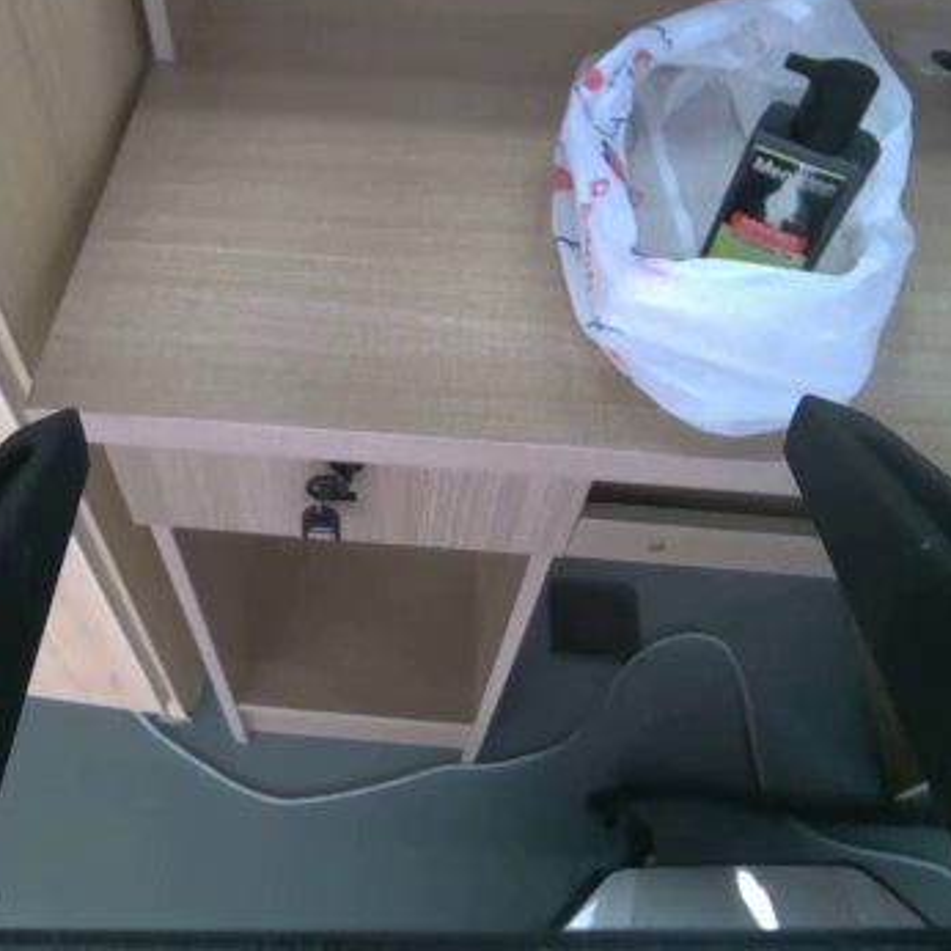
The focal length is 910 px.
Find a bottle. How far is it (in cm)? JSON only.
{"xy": [809, 155], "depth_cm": 46.6}
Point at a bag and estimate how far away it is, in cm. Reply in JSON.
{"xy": [729, 333], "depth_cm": 43.4}
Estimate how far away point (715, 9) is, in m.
0.594
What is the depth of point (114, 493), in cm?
73.1
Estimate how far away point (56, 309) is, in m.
0.585
